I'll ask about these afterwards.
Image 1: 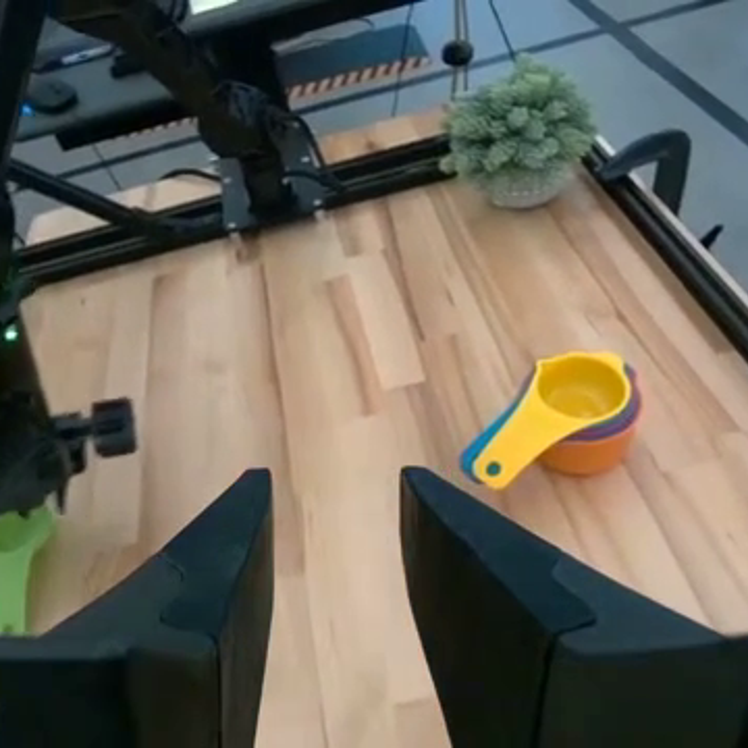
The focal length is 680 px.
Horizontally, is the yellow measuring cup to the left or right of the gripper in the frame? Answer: right
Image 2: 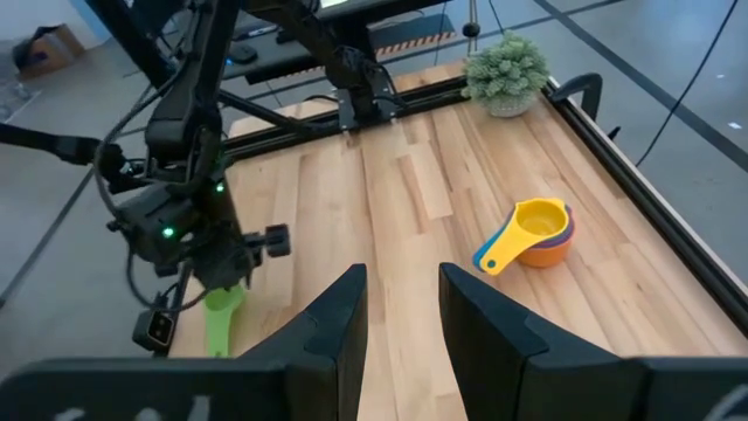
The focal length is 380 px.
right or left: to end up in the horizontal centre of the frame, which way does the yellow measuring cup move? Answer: left
